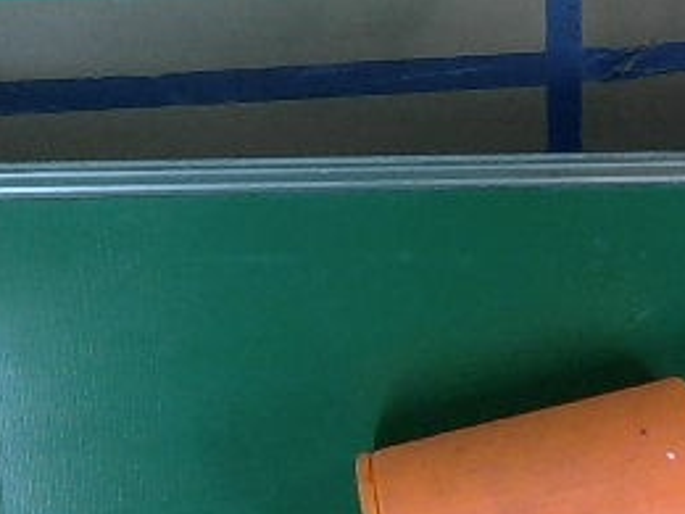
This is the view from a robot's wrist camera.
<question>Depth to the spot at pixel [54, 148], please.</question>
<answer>~35.4 centimeters</answer>
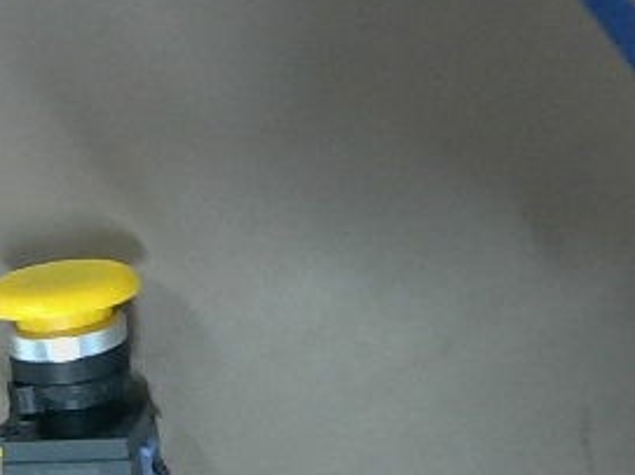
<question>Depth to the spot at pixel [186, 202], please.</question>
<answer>~28.1 centimeters</answer>
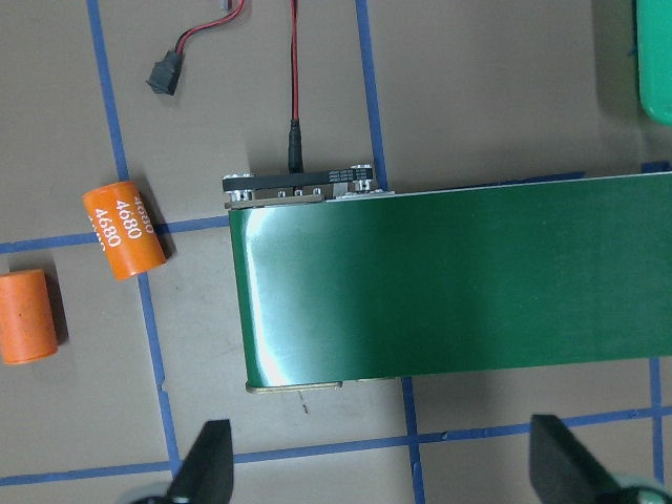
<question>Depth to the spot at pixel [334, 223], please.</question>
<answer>~38.6 centimeters</answer>
